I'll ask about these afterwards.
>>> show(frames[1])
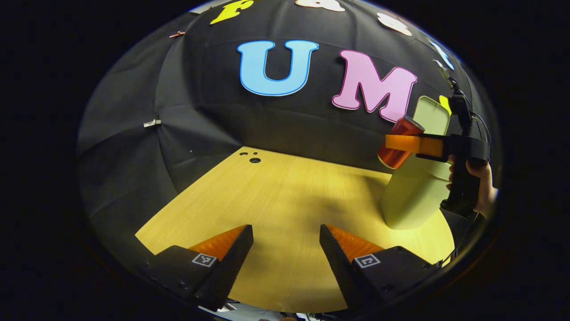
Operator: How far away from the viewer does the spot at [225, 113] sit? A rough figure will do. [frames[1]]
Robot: 613 mm.
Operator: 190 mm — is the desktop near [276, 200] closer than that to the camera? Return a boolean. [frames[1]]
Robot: False
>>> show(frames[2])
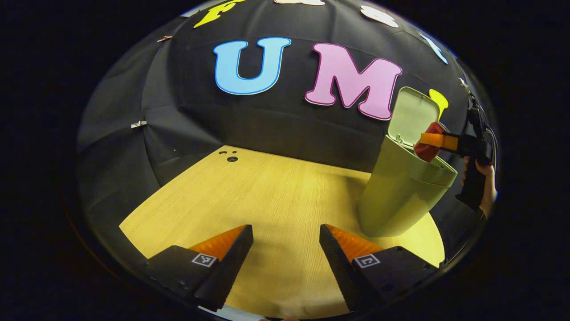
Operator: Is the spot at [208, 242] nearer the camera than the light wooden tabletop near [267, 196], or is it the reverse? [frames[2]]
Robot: The spot at [208, 242].
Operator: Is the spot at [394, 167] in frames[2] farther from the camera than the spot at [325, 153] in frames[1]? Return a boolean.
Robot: False
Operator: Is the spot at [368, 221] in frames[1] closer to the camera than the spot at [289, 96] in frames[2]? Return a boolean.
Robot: True
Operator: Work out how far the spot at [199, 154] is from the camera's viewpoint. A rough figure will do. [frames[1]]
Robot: 682 mm.
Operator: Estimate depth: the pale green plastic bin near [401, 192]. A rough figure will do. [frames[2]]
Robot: 211 mm.
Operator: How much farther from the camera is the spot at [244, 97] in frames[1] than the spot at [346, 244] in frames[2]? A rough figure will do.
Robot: 452 mm.
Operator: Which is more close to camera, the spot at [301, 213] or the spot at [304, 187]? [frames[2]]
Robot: The spot at [301, 213].
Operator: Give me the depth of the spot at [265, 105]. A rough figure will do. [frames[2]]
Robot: 534 mm.
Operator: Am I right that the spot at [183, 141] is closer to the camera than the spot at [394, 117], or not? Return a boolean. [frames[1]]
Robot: False
